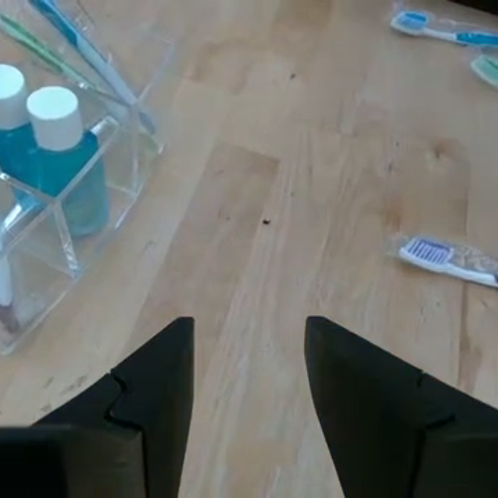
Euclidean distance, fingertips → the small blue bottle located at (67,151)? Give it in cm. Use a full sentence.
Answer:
Right now, the small blue bottle located at (67,151) is 13.8 cm from the gripper tips.
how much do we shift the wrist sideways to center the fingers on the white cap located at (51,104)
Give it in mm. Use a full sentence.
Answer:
The horizontal offset in the image from the tool tip to the white cap located at (51,104) is 79 mm left.
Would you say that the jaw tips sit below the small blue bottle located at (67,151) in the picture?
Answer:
Yes.
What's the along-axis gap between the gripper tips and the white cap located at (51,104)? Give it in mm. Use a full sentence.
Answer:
Ignoring sideways offset, the white cap located at (51,104) is ahead of the fingertips along the tool axis by 111 mm.
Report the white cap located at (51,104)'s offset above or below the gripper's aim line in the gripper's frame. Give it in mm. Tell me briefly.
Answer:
It's 50 mm up.
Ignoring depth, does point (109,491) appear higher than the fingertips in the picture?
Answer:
No.
